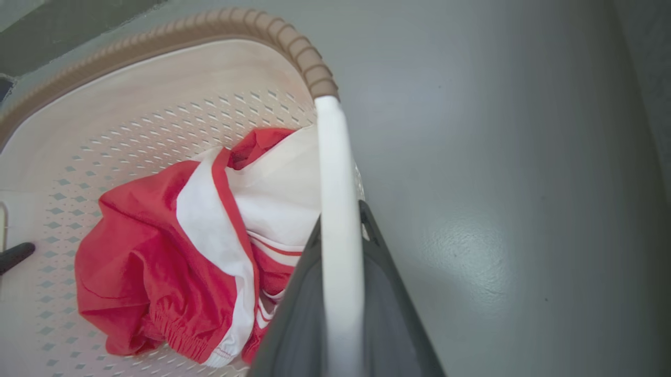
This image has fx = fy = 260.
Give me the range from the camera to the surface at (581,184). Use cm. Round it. 17
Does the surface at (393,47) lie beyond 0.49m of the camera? No.
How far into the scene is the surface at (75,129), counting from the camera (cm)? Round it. 17
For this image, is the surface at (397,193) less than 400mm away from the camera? Yes.
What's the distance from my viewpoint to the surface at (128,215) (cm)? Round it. 20
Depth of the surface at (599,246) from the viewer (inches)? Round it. 6
